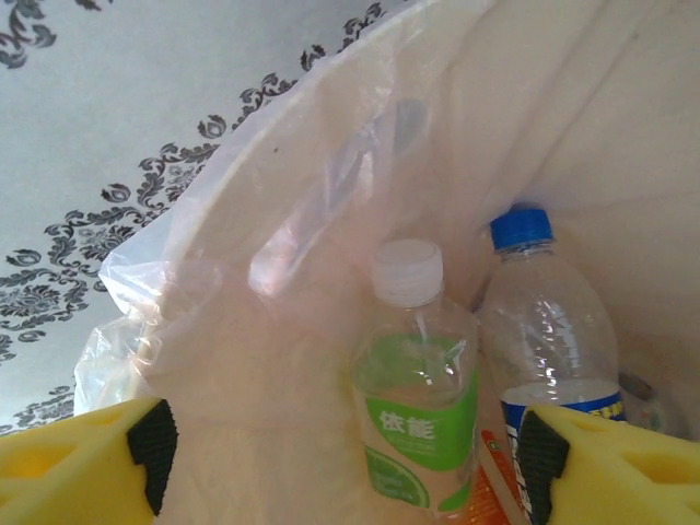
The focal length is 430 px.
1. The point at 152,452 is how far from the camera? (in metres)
about 0.085 metres
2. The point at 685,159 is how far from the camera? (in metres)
about 0.160 metres
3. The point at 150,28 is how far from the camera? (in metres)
about 0.161 metres
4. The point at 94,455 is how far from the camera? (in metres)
about 0.067 metres
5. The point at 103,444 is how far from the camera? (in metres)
about 0.070 metres
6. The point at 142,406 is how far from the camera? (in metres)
about 0.085 metres
